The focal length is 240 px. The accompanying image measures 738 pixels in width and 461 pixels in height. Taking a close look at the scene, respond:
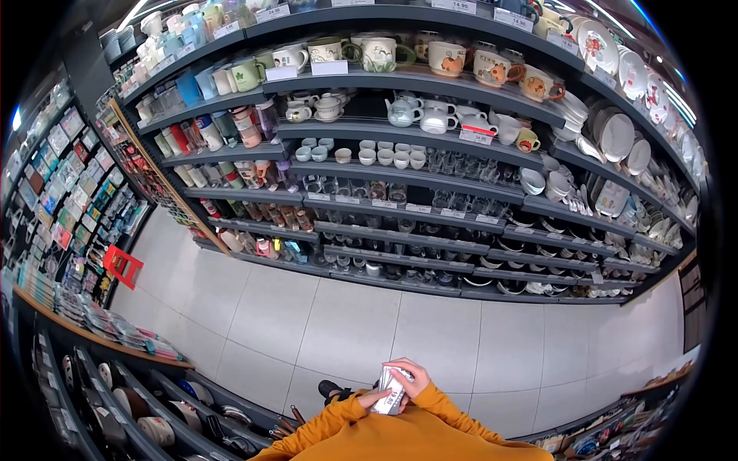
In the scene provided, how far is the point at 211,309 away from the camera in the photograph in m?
1.66

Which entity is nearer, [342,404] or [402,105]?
[342,404]

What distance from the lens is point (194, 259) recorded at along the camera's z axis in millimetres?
1899

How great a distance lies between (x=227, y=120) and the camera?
0.83 metres

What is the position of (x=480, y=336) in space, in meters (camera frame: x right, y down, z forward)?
(0.866, 0.698, 1.363)

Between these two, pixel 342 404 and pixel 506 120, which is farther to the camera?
pixel 506 120

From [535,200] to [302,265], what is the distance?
4.908ft

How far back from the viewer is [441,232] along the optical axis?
3.454 feet

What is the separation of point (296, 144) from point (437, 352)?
1.47m

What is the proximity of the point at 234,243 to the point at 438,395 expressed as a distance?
5.582ft

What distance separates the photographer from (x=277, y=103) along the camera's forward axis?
2.573ft

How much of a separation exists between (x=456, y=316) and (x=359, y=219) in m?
0.98

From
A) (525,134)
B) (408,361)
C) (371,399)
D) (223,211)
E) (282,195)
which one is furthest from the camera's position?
(223,211)

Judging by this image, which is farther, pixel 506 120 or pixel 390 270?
pixel 390 270

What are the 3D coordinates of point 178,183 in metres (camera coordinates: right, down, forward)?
(-1.099, -0.322, 1.129)

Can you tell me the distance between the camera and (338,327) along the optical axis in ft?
4.96

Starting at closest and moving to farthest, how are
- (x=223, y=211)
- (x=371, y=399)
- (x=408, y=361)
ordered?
(x=371, y=399) → (x=408, y=361) → (x=223, y=211)

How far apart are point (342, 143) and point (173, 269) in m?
2.22

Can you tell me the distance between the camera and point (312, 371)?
52.87 inches

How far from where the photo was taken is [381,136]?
2.648 ft

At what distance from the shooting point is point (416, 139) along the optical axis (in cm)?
78.3

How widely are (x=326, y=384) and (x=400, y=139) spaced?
4.689 feet

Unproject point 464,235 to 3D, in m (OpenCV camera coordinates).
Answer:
(0.523, 0.001, 1.051)
